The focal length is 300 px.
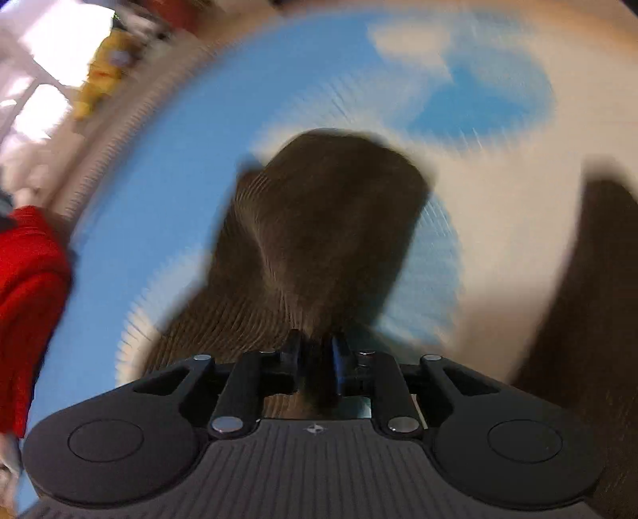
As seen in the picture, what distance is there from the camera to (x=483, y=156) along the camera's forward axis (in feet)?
0.782

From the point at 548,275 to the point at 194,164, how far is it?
20.51 inches

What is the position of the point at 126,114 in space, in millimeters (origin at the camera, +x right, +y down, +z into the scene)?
(-690, -564, 811)

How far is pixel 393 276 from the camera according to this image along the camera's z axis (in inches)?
8.95

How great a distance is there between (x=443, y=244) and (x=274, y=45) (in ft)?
2.196

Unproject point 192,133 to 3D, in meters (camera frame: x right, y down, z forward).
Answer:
(-0.260, -0.286, 0.539)

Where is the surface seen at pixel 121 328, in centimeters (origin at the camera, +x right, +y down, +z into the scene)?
(-29.4, 8.8, 37.3)

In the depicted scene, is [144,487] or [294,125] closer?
[144,487]

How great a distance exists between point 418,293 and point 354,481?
192mm

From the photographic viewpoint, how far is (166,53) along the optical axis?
0.783 m

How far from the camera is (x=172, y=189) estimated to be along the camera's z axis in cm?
46.8

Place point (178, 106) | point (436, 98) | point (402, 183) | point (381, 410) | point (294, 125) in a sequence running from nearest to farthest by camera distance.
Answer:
1. point (381, 410)
2. point (402, 183)
3. point (436, 98)
4. point (294, 125)
5. point (178, 106)

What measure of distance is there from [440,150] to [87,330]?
0.623m

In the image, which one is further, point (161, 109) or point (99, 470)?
point (161, 109)

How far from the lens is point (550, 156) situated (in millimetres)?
204

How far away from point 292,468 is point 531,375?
190 millimetres

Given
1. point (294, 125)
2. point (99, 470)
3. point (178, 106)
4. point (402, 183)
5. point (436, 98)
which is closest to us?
point (99, 470)

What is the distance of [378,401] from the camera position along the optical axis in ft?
0.220

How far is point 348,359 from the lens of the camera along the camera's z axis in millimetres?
101

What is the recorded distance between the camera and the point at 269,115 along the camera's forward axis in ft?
1.394

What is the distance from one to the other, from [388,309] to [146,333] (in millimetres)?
305

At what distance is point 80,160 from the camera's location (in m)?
0.764

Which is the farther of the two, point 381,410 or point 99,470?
point 381,410
